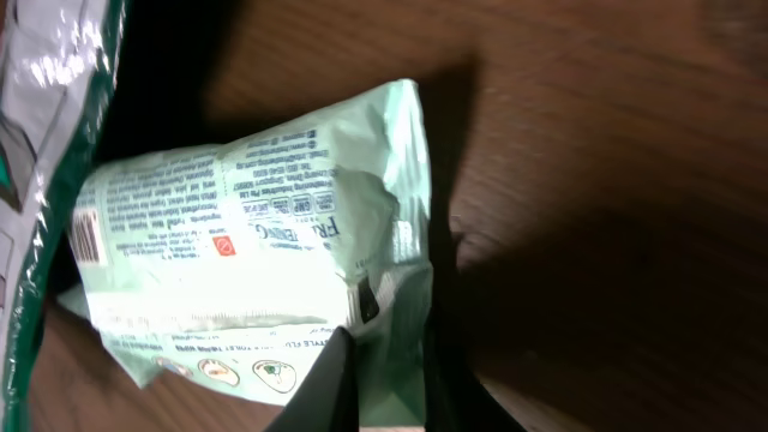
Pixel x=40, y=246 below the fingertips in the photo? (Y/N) N
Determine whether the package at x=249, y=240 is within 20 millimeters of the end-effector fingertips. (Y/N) N
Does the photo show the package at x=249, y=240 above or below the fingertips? above
